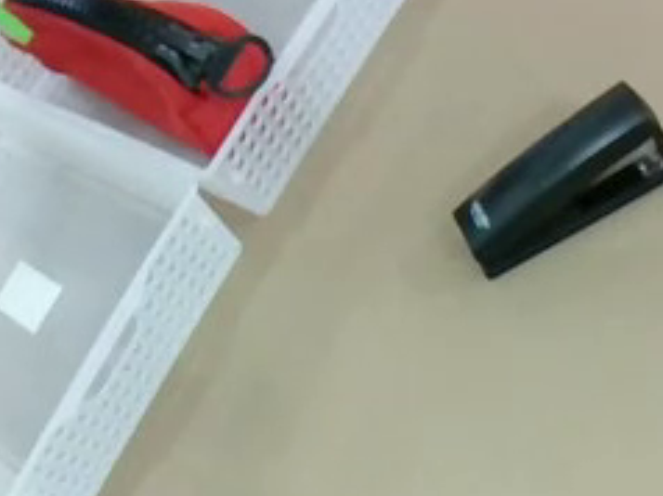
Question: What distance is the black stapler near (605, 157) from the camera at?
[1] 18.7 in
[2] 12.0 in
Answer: [1]

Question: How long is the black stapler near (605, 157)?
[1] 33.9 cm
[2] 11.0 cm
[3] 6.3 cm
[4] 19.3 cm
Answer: [2]

